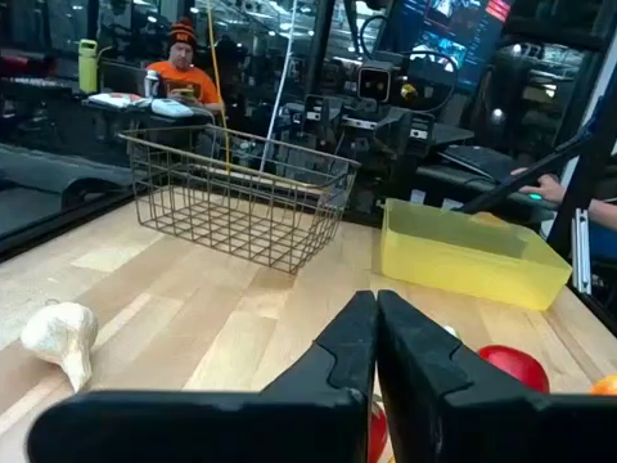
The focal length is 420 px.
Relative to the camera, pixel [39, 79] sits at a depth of 2.14 m.
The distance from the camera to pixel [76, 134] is 3.52 m.
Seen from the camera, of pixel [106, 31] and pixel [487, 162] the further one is pixel [106, 31].
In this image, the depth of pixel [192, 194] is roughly 0.73 m.
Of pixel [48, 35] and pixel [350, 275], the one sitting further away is pixel [48, 35].
